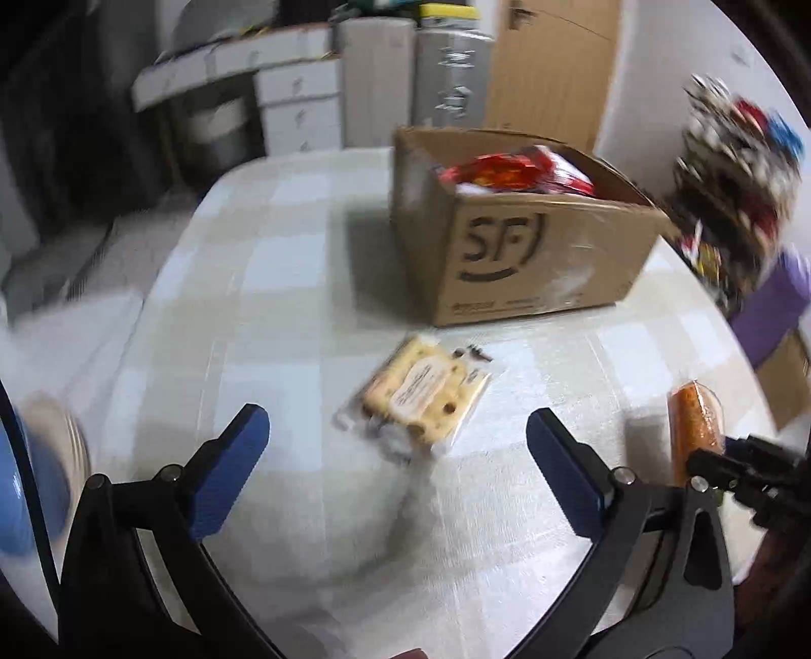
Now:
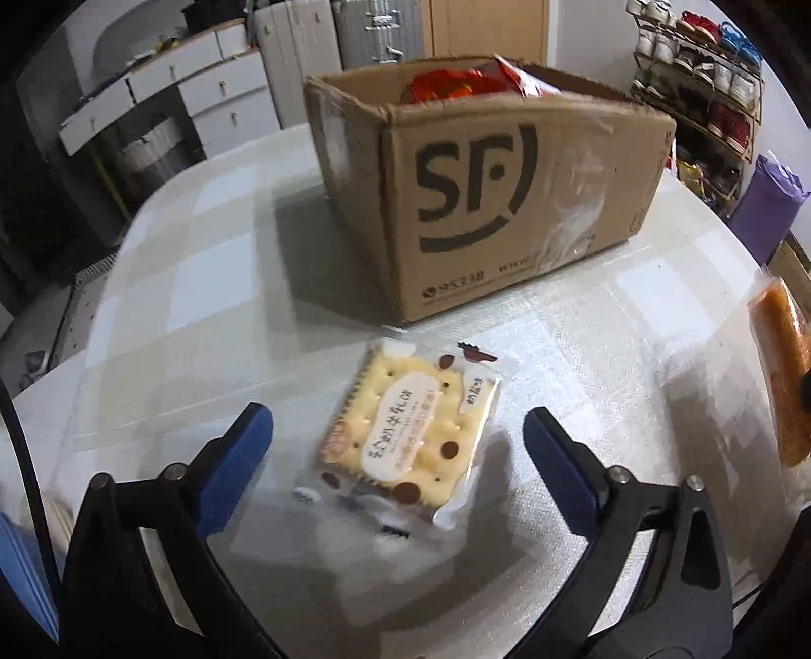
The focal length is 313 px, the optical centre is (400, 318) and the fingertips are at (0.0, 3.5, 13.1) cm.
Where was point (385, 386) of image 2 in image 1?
[415, 360]
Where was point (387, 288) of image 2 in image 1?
[429, 298]
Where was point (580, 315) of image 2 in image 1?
[560, 349]
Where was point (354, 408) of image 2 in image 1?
[392, 369]
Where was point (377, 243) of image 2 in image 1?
[431, 265]
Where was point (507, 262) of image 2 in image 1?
[512, 299]
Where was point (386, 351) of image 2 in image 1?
[421, 338]
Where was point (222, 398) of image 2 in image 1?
[286, 349]
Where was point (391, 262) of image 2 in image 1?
[438, 280]
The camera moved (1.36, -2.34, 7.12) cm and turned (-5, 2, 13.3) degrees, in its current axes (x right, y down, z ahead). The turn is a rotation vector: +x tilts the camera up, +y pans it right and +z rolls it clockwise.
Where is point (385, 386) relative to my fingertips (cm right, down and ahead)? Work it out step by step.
In image 1: (415, 360)
Lens distortion: small
Without the rotation = (415, 360) rotated by (5, -2, -13.3) degrees = (410, 329)
Parallax in y = 329 − 386 = -57 px
Pixels from centre = 329 − 318 = 11 px
Depth = (focal length × move down − pixels from centre × move ahead) ÷ parallax = (313 × (-2.34) − 11 × 7.12) ÷ (-57) = (-732.42 − 78.32) ÷ (-57) = -810.74 ÷ (-57) = 14.2 cm
Right of the camera = (x − centre x) × depth ÷ focal length = (385 − 400) × 14.2 ÷ 313 = -0.7 cm
Down from the camera = (y − centre y) × depth ÷ focal length = (386 − 318) × 14.2 ÷ 313 = 3.1 cm
From the fingertips = (right, down, depth) − fingertips = (-0.7, 3.1, 14.2) − (0.0, 3.5, 13.1) = (-0.7, -0.4, 1.1) cm
Is that point where the fingertips would close? maybe
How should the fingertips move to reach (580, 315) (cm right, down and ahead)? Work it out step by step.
In image 1: (560, 349)
Lens distortion: noticeable, but triangulation still works here
Without the rotation = (560, 349) rotated by (5, -2, -13.3) degrees = (546, 286)
Parallax in x = 546 − 580 = -34 px
Pixels from centre = 546 − 400 = 146 px
Depth = (focal length × move right − pixels from centre × move ahead) ÷ parallax = (313 × 1.36 − 146 × 7.12) ÷ (-34) = (425.68 − 1039.52) ÷ (-34) = -613.84 ÷ (-34) = 18.1 cm
Right of the camera ≈ 11.9 cm
Down from the camera ≈ -0.2 cm
From the fingertips = (right, down, depth) − fingertips = (11.9, -0.2, 18.1) − (0.0, 3.5, 13.1) = (11.9, -3.7, 5.0) cm
Is that point where the fingertips would close? no
